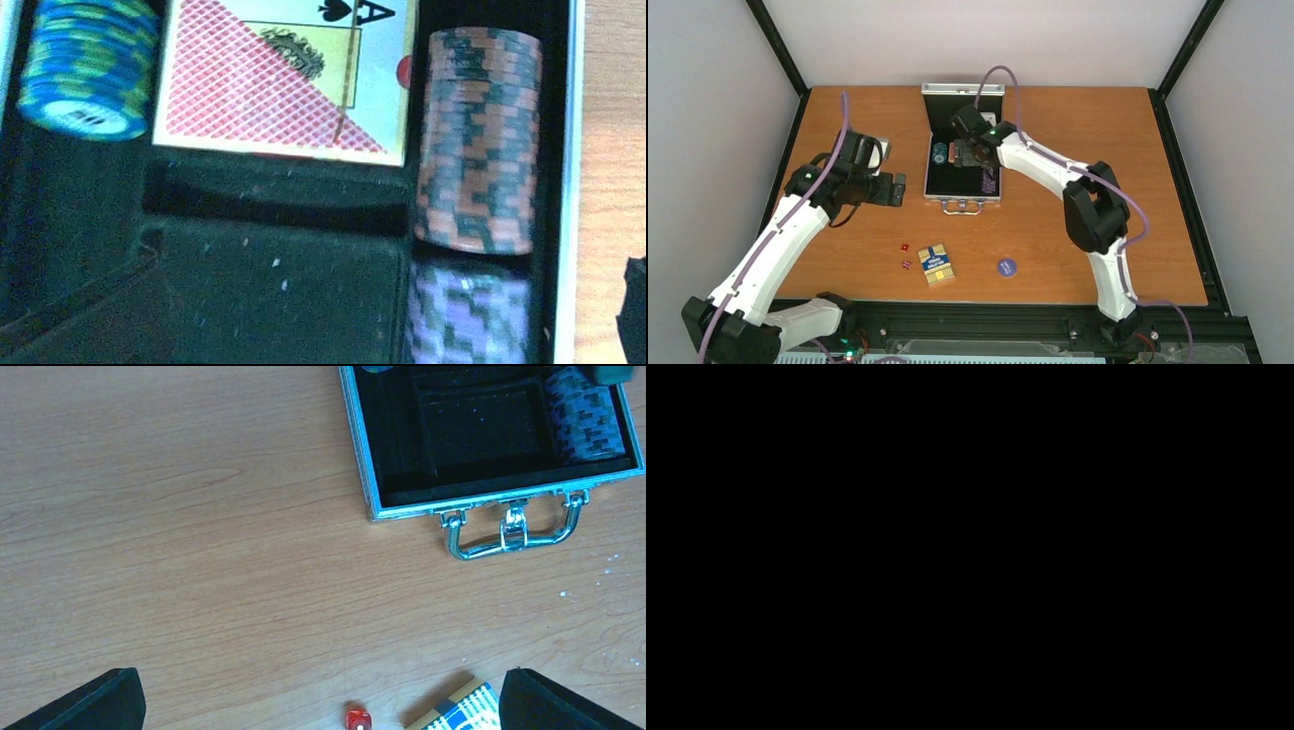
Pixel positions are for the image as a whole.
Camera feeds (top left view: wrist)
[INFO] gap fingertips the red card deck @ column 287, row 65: 9.6 centimeters
